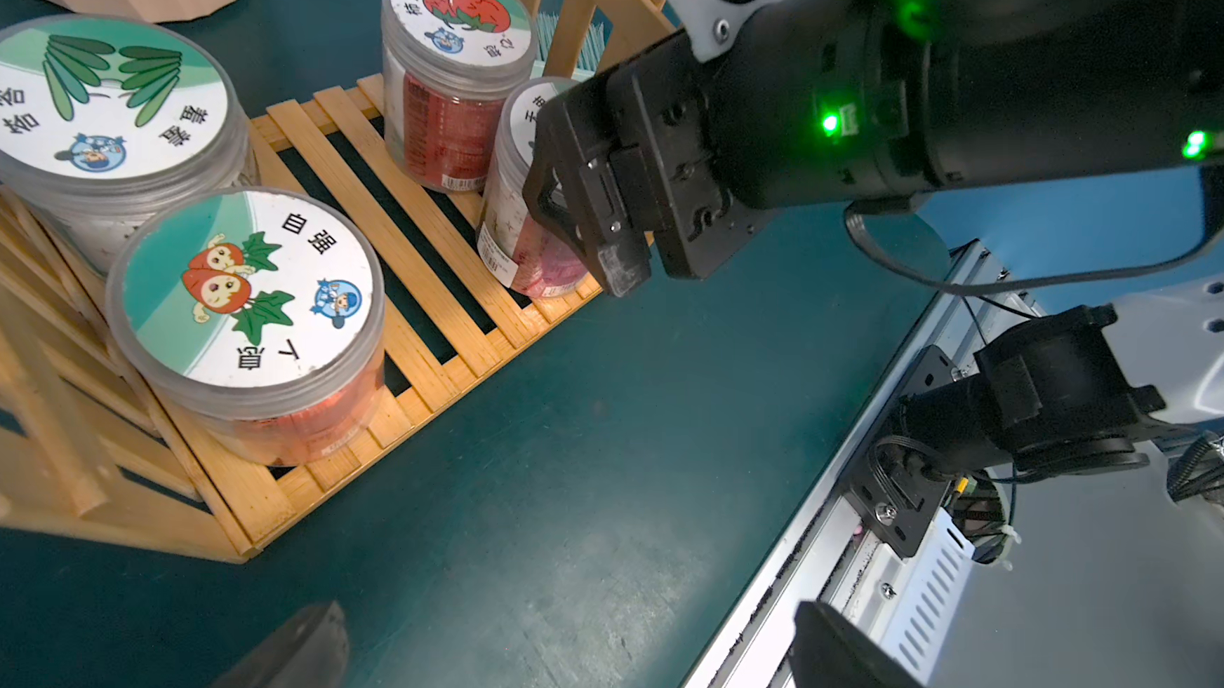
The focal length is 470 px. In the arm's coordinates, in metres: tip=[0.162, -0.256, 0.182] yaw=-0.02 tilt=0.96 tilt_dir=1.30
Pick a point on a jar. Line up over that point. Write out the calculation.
Jar: pixel (96, 111)
Going straight down, the gripper lands at: (458, 601)
Gap right in the image ≈ -0.155 m
Gap up in the image ≈ 0.150 m
Image right, in the arm's axes = (cos(yaw), sin(yaw)) = (cos(-0.02), sin(-0.02)) = (1.000, -0.020)
Image up, in the arm's axes = (-sin(yaw), cos(yaw)) = (0.020, 1.000)
Move = gap right * image right + gap up * image up = -0.155 * (1.000, -0.020) + 0.150 * (0.020, 1.000) = (-0.152, 0.153) m
New position = tip + move = (0.162, -0.256) + (-0.152, 0.153) = (0.010, -0.103) m
Distance to move = sqrt((-0.152)^2 + 0.153^2) = 0.216 m
Lined up already (within 0.02 m)? 0.216 >= 0.02, so no
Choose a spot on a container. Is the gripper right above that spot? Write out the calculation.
Container: pixel (461, 41)
Going straight down, the gripper lands at: (458, 601)
Gap right in the image ≈ -0.036 m
Gap up in the image ≈ 0.239 m
Image right, in the arm's axes = (cos(yaw), sin(yaw)) = (cos(-0.02), sin(-0.02)) = (1.000, -0.020)
Image up, in the arm's axes = (-sin(yaw), cos(yaw)) = (0.020, 1.000)
Move = gap right * image right + gap up * image up = -0.036 * (1.000, -0.020) + 0.239 * (0.020, 1.000) = (-0.031, 0.240) m
New position = tip + move = (0.162, -0.256) + (-0.031, 0.240) = (0.131, -0.016) m
Distance to move = sqrt((-0.031)^2 + 0.240^2) = 0.242 m
Lined up (within 0.02 m)? 0.242 >= 0.02, so no
